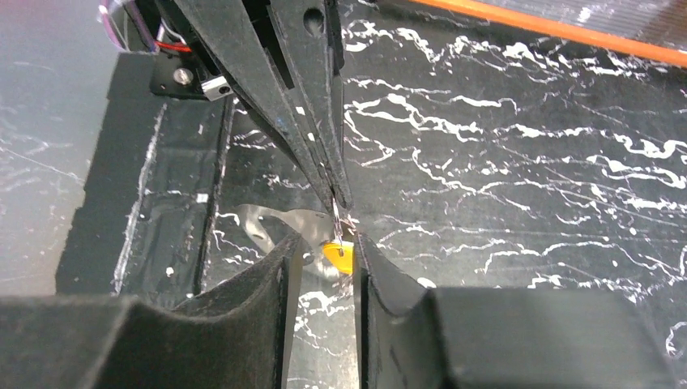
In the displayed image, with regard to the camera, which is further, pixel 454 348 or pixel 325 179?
pixel 325 179

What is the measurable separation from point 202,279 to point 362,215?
0.162 metres

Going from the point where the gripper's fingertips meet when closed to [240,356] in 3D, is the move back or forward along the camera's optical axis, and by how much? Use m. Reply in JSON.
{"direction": "back", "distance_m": 0.085}

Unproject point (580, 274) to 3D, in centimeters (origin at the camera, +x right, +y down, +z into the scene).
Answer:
(24.3, 7.8, 35.7)

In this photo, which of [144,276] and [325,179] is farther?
[144,276]

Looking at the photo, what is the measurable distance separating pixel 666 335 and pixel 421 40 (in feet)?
1.370

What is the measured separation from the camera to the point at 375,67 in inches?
16.83

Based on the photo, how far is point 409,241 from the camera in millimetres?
351

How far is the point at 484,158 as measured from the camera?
39.6 cm

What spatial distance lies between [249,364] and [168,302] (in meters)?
0.282

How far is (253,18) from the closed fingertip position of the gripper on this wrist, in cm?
9.0

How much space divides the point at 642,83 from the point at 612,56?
5.4 cm

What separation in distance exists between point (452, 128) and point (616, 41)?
26.6 cm

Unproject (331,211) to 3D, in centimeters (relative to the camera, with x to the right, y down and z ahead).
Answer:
(-0.6, 0.6, 16.2)

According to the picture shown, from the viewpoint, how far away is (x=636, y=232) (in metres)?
0.382

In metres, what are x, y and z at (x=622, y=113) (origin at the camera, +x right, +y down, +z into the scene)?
(0.355, -0.109, 0.443)

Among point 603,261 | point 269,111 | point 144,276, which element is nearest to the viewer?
point 269,111

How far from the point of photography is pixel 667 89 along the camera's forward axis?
467mm

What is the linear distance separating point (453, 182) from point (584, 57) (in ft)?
0.941

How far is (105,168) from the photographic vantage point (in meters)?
0.344

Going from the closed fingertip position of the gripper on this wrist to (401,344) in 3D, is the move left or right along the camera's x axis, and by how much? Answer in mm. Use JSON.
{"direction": "right", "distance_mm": 16}

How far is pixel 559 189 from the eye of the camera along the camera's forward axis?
392 mm

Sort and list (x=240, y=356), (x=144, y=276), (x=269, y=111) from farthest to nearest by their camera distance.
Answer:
(x=144, y=276) → (x=269, y=111) → (x=240, y=356)

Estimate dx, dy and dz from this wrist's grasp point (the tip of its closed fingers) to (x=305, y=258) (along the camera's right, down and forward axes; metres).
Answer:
(-0.029, 0.039, 0.185)

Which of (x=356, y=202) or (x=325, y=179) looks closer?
(x=325, y=179)

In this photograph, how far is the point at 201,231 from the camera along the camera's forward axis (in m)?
0.335

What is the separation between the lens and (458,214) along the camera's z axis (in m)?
0.367
